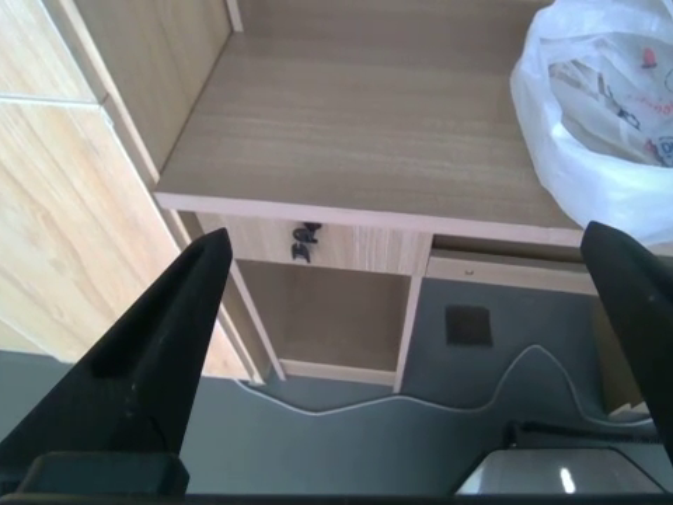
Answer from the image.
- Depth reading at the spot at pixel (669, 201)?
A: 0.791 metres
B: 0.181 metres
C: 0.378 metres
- C
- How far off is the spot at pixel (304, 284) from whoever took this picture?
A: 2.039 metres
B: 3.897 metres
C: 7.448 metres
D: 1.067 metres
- D
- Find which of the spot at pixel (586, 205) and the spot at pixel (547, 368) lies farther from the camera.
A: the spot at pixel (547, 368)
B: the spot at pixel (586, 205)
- A
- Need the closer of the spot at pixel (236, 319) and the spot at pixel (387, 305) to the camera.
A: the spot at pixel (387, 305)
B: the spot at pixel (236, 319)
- B
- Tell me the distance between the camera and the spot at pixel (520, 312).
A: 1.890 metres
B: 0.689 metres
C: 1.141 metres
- C
